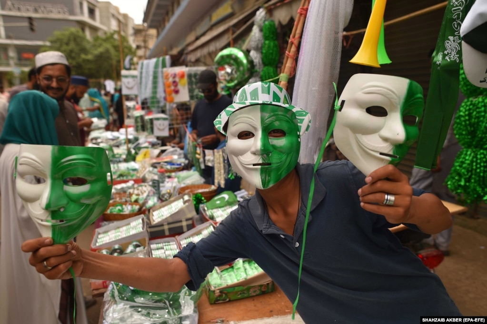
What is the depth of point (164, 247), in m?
2.359
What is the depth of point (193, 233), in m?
2.391
